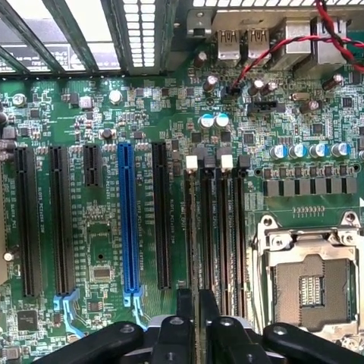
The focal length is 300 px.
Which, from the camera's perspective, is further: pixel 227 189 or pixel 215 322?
pixel 227 189

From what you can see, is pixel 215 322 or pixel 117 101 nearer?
pixel 215 322

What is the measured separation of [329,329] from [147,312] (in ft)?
0.391

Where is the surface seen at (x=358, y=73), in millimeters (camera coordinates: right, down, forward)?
(115, -71, 199)

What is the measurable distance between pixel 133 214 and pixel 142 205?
10 millimetres

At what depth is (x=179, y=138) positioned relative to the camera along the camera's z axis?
18.9 centimetres

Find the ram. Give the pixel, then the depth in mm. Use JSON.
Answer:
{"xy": [193, 228], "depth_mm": 189}

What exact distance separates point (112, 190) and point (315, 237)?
13.3cm

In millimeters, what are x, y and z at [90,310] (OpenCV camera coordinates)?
(-58, 81, 184)

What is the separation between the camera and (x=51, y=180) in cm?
17.4

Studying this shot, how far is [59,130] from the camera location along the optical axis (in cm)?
18.1

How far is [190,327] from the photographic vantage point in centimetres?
9.7

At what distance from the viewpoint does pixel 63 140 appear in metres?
0.182

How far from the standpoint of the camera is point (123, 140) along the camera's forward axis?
0.186 m

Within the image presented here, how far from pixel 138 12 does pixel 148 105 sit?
0.073 m

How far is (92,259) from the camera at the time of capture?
0.606ft

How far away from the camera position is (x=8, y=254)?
169 mm
